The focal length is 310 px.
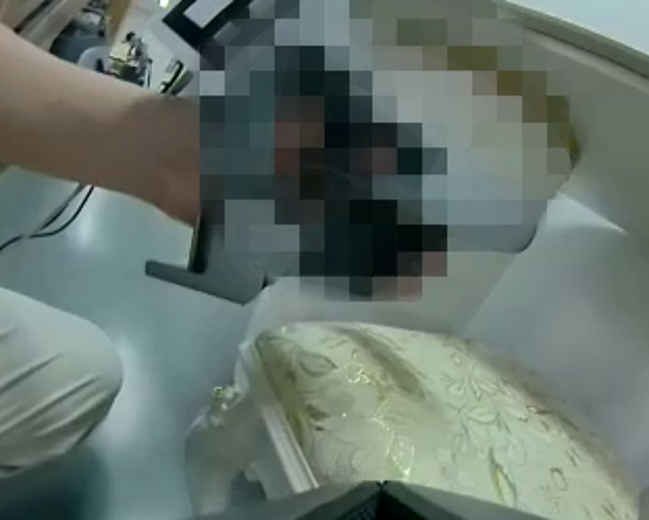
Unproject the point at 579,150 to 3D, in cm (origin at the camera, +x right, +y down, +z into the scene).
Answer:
(37.9, -19.1, 38.8)

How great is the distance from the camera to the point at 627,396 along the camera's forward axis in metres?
0.427

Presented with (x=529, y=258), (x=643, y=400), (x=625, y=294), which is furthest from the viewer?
(x=529, y=258)

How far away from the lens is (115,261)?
743 mm

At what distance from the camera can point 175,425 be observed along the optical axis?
563 millimetres

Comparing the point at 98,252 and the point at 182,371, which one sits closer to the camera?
the point at 182,371

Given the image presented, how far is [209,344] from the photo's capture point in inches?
25.53

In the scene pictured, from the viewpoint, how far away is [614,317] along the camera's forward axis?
0.497 m

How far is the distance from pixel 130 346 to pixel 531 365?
3.126 ft

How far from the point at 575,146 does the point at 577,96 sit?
0.147 m

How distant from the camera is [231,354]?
24.97 inches

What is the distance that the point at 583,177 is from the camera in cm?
46.2

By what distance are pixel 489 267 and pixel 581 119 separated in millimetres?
249

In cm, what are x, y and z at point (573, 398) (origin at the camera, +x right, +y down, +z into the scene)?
(56.2, 29.7, 52.0)

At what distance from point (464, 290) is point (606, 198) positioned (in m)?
0.364

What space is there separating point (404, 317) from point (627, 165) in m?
0.392

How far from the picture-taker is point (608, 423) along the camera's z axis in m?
0.439

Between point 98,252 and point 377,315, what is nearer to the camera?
point 377,315

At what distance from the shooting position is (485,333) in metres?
0.742

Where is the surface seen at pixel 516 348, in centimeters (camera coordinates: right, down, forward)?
(48.1, 20.9, 66.5)

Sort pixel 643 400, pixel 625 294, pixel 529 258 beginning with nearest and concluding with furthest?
1. pixel 643 400
2. pixel 625 294
3. pixel 529 258

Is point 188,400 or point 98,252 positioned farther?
point 98,252
